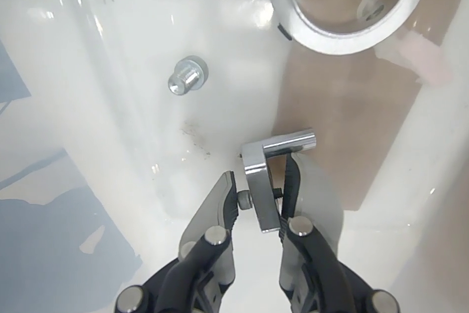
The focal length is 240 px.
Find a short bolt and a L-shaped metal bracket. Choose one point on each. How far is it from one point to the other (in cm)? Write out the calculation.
Short bolt: pixel (188, 74), depth ≈ 9.2 cm
L-shaped metal bracket: pixel (259, 182), depth ≈ 10.9 cm
Difference in the image plane ≈ 5.2 cm
Depth difference = 10.9 - 9.2 = 1.7 cm
Total distance = sqrt(difference in the image plane^2 + depth difference^2) = sqrt(5.2^2 + 1.7^2) = 5.5 cm
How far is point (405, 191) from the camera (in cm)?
14.3
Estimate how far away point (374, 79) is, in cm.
10.2
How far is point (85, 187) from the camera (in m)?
0.141
